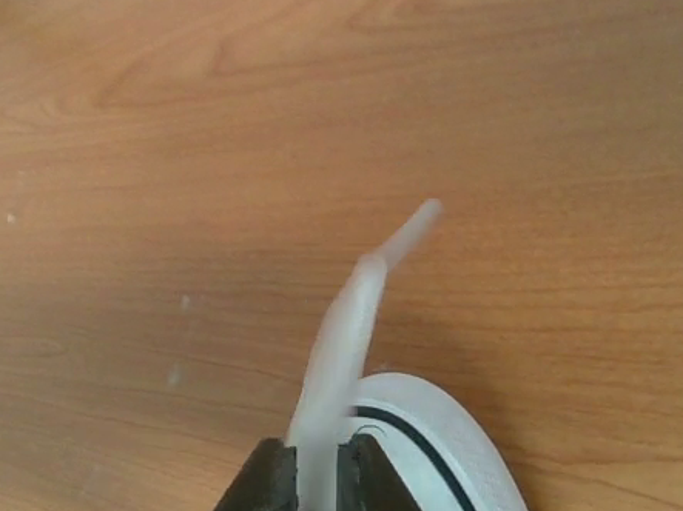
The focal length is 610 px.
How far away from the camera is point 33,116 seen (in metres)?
0.442

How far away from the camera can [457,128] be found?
25.1 cm

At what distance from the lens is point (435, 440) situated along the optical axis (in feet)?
0.618

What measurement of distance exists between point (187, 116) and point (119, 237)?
8.4 centimetres

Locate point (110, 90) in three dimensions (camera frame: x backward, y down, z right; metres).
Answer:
(-0.393, -0.110, -0.154)

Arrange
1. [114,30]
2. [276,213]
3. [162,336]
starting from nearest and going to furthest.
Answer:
[276,213] → [162,336] → [114,30]

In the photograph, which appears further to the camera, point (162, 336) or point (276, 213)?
point (162, 336)

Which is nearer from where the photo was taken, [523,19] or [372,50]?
[523,19]

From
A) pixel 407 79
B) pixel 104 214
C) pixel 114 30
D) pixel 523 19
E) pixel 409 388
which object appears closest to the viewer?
pixel 409 388

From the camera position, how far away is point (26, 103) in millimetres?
452

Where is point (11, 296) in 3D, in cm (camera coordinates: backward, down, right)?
(-41.0, 2.9, -23.2)

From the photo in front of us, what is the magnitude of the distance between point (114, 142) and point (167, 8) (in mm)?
91

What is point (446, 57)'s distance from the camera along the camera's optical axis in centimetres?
25.9

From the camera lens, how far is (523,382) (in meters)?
0.217

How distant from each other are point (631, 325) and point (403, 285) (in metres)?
0.085

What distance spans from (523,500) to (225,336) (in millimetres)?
158

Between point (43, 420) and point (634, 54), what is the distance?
367 mm

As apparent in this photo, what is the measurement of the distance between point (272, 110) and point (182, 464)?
0.184 metres

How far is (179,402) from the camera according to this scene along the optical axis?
0.304m

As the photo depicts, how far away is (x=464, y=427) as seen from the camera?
7.74 inches

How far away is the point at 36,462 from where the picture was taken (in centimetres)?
36.0

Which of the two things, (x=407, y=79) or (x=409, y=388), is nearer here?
(x=409, y=388)

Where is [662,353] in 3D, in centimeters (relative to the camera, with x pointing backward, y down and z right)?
(-19.7, 3.1, 10.2)
